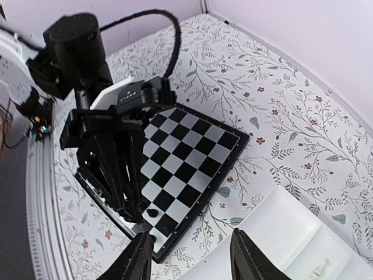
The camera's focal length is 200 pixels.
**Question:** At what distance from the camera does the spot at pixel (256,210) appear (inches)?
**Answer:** 12.1 inches

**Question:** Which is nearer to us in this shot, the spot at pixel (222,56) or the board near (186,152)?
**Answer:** the board near (186,152)

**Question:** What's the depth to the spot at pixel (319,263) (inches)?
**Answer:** 9.0 inches

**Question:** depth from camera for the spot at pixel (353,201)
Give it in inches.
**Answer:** 10.4 inches

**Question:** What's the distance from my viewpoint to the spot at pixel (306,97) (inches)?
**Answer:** 15.8 inches

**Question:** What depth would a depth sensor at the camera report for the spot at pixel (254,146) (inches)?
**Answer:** 14.6 inches

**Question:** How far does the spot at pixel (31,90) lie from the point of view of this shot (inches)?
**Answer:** 18.9 inches

